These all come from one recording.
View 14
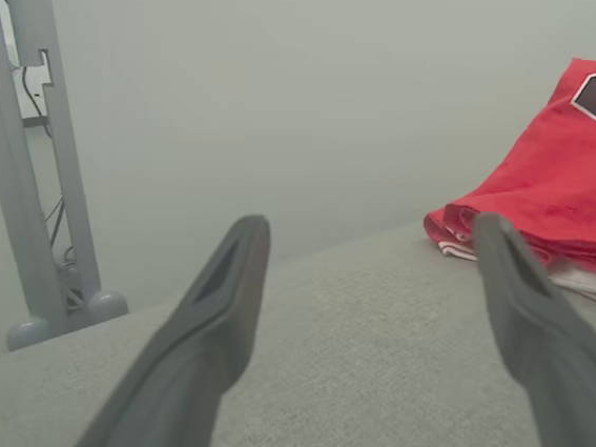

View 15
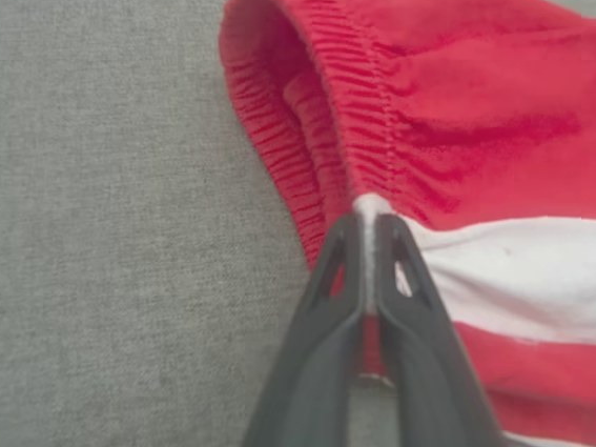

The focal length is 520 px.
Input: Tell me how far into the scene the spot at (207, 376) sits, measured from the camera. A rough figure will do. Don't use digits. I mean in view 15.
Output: fourteen centimetres
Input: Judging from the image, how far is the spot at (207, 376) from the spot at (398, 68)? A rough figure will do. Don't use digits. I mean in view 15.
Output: nine centimetres
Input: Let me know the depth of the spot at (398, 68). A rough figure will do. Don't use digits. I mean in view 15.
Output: twelve centimetres
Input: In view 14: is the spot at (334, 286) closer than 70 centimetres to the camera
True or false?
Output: true
